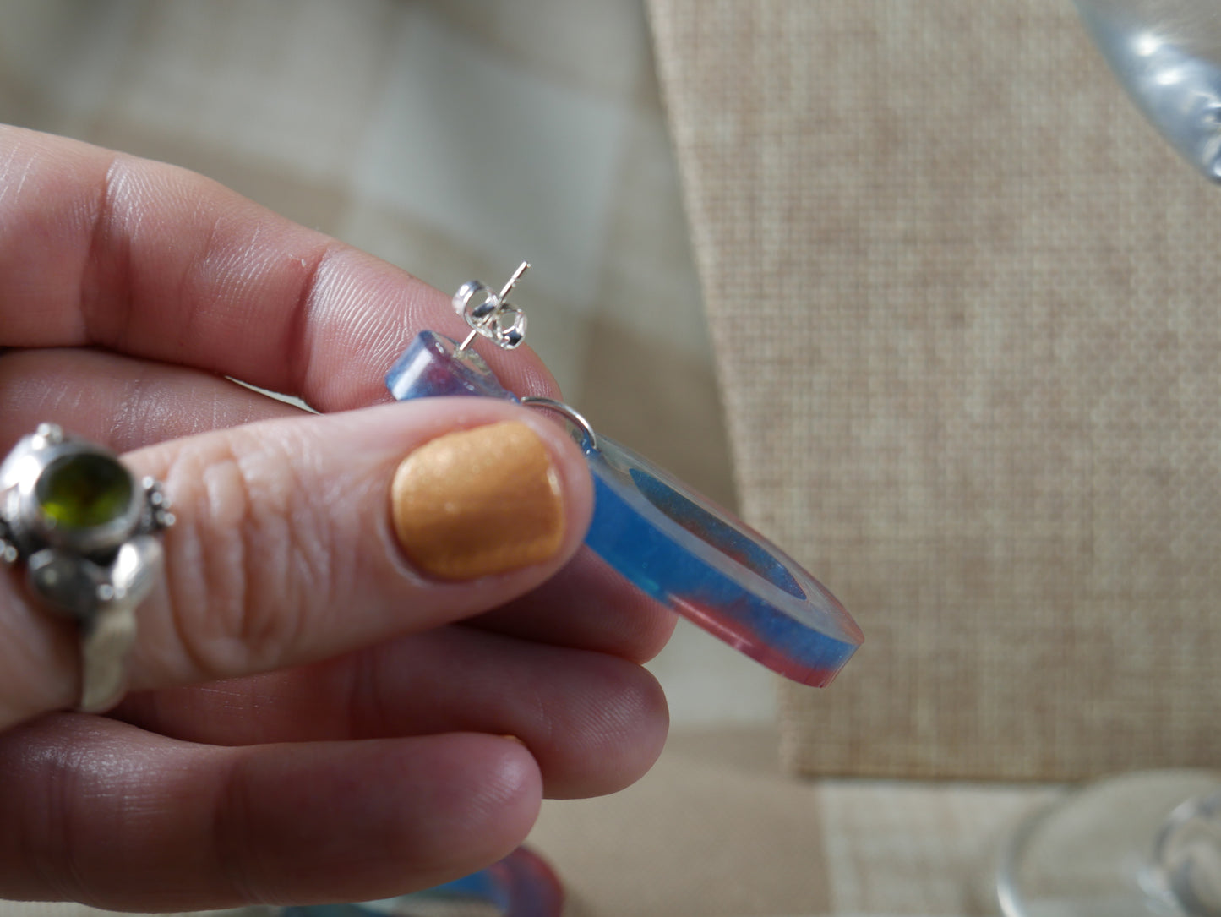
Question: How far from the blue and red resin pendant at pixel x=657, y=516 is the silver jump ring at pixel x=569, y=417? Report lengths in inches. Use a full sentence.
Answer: The vector from the silver jump ring at pixel x=569, y=417 to the blue and red resin pendant at pixel x=657, y=516 has a length of 0.8 in.

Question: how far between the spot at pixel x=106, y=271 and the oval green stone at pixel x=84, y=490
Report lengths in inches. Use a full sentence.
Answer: The oval green stone at pixel x=84, y=490 lies at a distance from the spot at pixel x=106, y=271 of about 2.1 in.

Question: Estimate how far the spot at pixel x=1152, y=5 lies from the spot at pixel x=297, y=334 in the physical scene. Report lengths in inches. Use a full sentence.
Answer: In the real scene, the spot at pixel x=297, y=334 and the spot at pixel x=1152, y=5 are separated by 3.2 in, point to point.

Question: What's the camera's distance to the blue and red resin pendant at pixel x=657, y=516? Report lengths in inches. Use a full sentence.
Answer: In camera coordinates, the blue and red resin pendant at pixel x=657, y=516 has a depth of 5.1 in.

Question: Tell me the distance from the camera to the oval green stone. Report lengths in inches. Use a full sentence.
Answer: The estimated depth of the oval green stone from the camera is 4.4 in.

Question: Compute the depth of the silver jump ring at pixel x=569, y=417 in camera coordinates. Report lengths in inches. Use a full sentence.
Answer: The estimated depth of the silver jump ring at pixel x=569, y=417 from the camera is 5.8 in.

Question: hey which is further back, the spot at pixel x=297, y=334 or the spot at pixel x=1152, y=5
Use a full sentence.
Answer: Between the spot at pixel x=297, y=334 and the spot at pixel x=1152, y=5, the greater distance from the camera belongs to the spot at pixel x=297, y=334.

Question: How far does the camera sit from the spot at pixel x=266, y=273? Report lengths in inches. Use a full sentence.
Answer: From the lens, the spot at pixel x=266, y=273 is about 6.4 in away.

